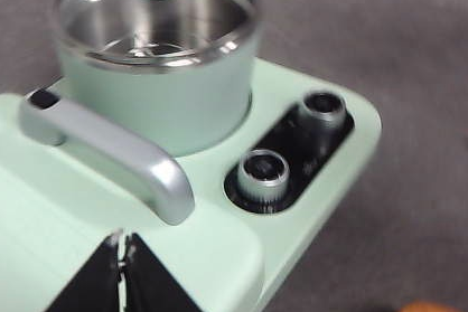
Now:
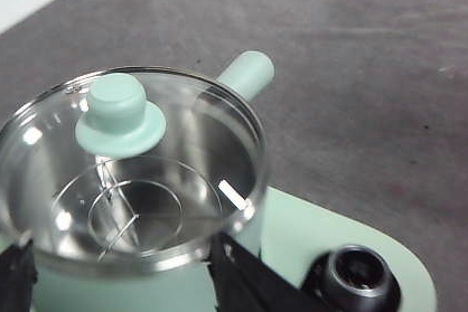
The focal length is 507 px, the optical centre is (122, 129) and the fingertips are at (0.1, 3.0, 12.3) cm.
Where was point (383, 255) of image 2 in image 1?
[343, 96]
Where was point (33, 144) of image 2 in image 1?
[89, 6]
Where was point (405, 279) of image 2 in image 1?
[359, 115]
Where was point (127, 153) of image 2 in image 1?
out of view
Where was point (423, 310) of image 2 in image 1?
[369, 133]
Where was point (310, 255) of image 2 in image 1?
[289, 101]
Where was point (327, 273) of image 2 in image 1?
[299, 109]
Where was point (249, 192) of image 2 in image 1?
[236, 27]
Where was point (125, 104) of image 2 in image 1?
out of view
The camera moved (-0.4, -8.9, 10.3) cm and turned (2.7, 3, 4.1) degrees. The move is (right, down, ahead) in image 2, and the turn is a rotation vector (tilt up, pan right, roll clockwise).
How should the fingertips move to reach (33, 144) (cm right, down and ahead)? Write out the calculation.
Same point in image 1: (89, 6)
Lens distortion: small
Without the rotation = (89, 6) rotated by (-2.7, -3, -4.1) degrees = (55, 34)
Shift in y = 34 - 144 = -110 px
Pixels from centre = 34 - 129 = -95 px
Depth = (focal length * move down - pixels from centre * move ahead) / shift = (507 * (-8.9) - (-95) * 10.3) / (-110) = (-4512.3 - (-978.5)) / (-110) = -3533.8 / (-110) = 32.1 cm
Right of the camera = (x - centre x) * depth / focal length = (33 - 122) * 32.1 / 507 = -5.6 cm
Down from the camera = (y - centre y) * depth / focal length = (144 - 129) * 32.1 / 507 = 0.9 cm
Offset = (right, down, depth) - fingertips = (-5.6, 0.9, 32.1) - (0.1, 3.0, 12.3) = (-5.7, -2.1, 19.8) cm
Between the fingers? no
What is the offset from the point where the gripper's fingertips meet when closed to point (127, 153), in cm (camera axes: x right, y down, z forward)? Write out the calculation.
Same point in image 1: out of view, so can't triangulate
Depth ~ 25.9 cm
Right of the camera = (x - centre x) * depth / focal length = (127 - 122) * 25.9 / 507 = 0.3 cm
Down from the camera = (y - centre y) * depth / focal length = (153 - 129) * 25.9 / 507 = 1.2 cm
Offset = (right, down, depth) - fingertips = (0.3, 1.2, 25.9) - (0.1, 3.0, 12.3) = (0.2, -1.8, 13.6) cm
Between the fingers? no
